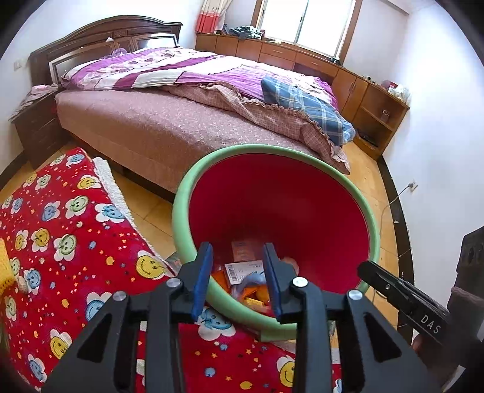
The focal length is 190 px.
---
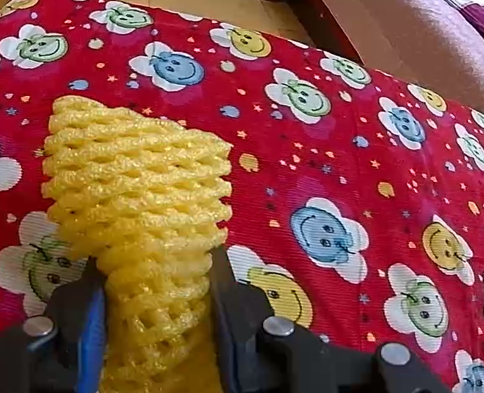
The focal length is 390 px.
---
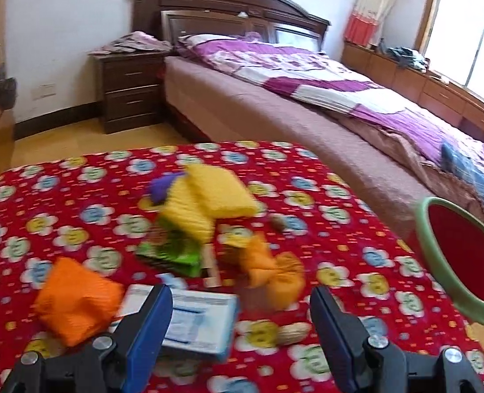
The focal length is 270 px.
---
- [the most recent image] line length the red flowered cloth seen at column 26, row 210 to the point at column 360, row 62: 355.3 cm
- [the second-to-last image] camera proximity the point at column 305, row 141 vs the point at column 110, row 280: the point at column 110, row 280
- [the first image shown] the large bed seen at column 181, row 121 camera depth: 54.8 cm
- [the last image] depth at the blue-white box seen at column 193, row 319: 17.3 cm
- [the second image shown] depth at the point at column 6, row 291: 10.5 cm
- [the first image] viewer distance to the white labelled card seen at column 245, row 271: 34.2 cm
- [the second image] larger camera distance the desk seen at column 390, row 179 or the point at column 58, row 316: the desk seen at column 390, row 179
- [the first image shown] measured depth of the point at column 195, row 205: 20.6 cm
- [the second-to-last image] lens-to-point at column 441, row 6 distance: 89.5 cm
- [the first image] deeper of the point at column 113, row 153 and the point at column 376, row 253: the point at column 113, row 153
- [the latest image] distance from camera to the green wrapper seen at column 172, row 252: 25.4 cm
